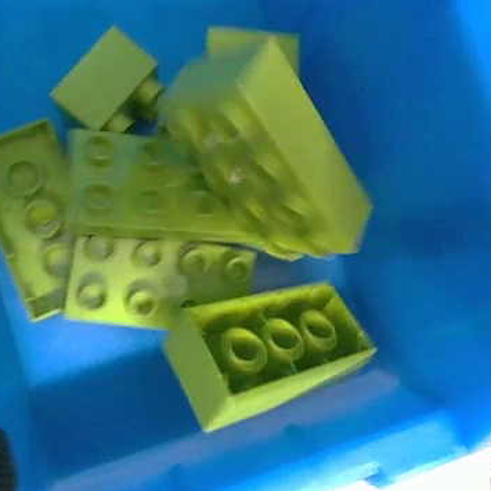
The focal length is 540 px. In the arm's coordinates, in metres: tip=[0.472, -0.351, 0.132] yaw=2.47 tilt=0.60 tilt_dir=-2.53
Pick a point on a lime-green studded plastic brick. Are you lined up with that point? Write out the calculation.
Lime-green studded plastic brick: pixel (248, 354)
Going straight down, the gripper lands at: (218, 411)
Gap right in the picture ≈ 0.009 m
Gap up in the picture ≈ 0.014 m
Picture right, in the arm's axes = (cos(yaw), sin(yaw)) = (cos(2.47), sin(2.47)) = (-0.783, 0.622)
Picture up, in the arm's axes = (-sin(yaw), cos(yaw)) = (-0.622, -0.783)
Move = gap right × picture right + gap up × picture up = 0.009 × (-0.783, 0.622) + 0.014 × (-0.622, -0.783) = (-0.016, -0.005) m
New position = tip + move = (0.472, -0.351) + (-0.016, -0.005) = (0.456, -0.356) m
Distance to move = √((-0.016)² + (-0.005)²) = 0.017 m
Lined up (within 0.02 m)? 0.017 < 0.02, so yes
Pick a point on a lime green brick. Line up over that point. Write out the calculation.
Lime green brick: pixel (127, 281)
Going straight down, the gripper lands at: (218, 411)
Gap right in the picture ≈ -0.026 m
Gap up in the picture ≈ 0.036 m
Picture right, in the arm's axes = (cos(yaw), sin(yaw)) = (cos(2.47), sin(2.47)) = (-0.783, 0.622)
Picture up, in the arm's axes = (-sin(yaw), cos(yaw)) = (-0.622, -0.783)
Move = gap right × picture right + gap up × picture up = -0.026 × (-0.783, 0.622) + 0.036 × (-0.622, -0.783) = (-0.002, -0.044) m
New position = tip + move = (0.472, -0.351) + (-0.002, -0.044) = (0.470, -0.395) m
Distance to move = √((-0.002)² + (-0.044)²) = 0.044 m
Lined up before moving (within 0.02 m)? 0.044 ≥ 0.02, so no
